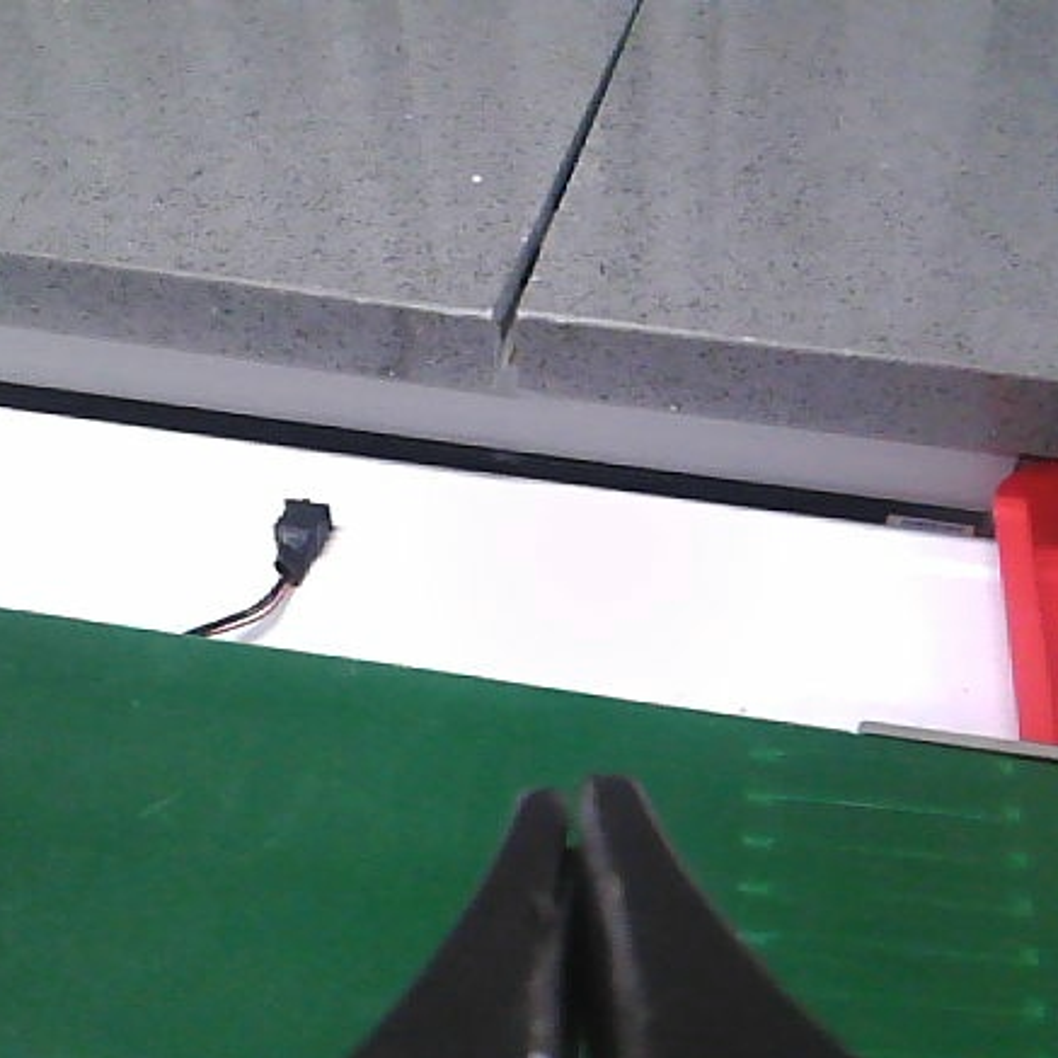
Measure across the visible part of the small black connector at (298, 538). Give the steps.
Physical span ≈ 3.5 cm
Edge pixels: (281, 574), (315, 504)
Span in the image = √((315 − 281)² + (574 − 504)²) = 78 px
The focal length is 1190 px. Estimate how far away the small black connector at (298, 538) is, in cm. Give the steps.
Depth = focal length × physical span ÷ span in the image = 1190 × 3.5 ÷ 78 = 53.4 cm
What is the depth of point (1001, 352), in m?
0.471
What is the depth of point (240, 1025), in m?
0.305
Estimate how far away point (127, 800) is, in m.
0.351
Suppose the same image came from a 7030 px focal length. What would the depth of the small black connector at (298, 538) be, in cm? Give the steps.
Depth = focal length × physical span ÷ span in the image = 7030 × 3.5 ÷ 78 = 315.4 cm
